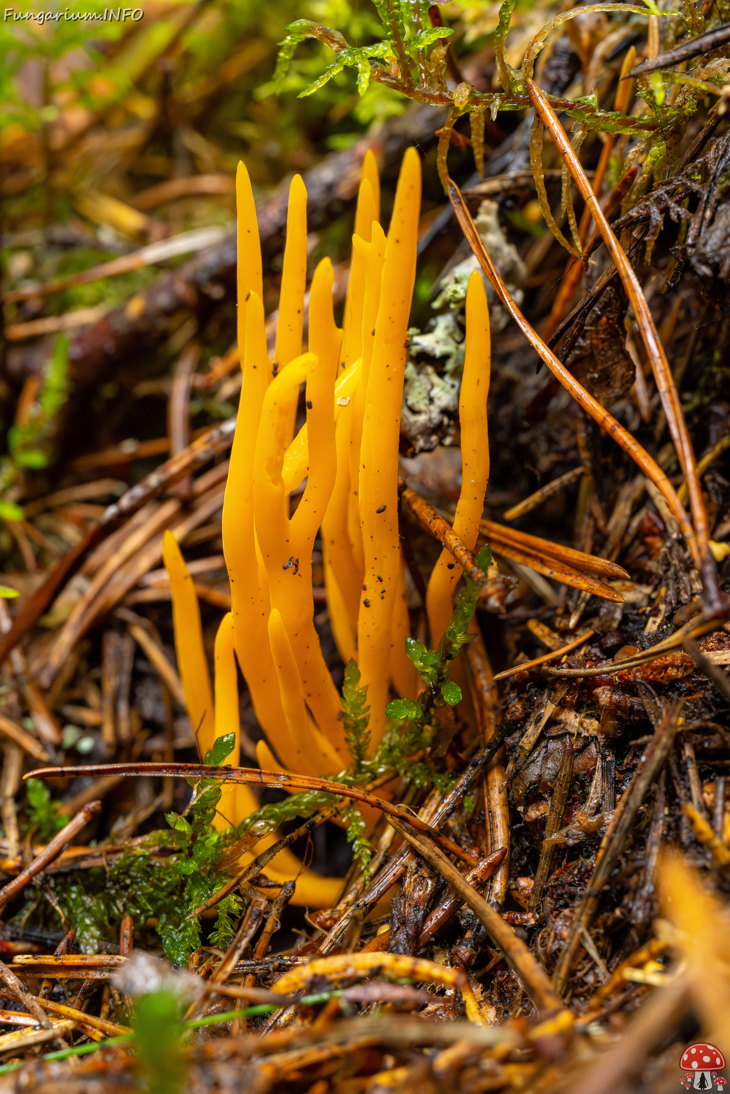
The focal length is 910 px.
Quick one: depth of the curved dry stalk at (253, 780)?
76 millimeters
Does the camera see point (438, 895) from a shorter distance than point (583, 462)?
Yes
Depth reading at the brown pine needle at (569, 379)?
76 millimeters
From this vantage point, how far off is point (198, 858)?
76 millimeters
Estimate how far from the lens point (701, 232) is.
72 millimeters
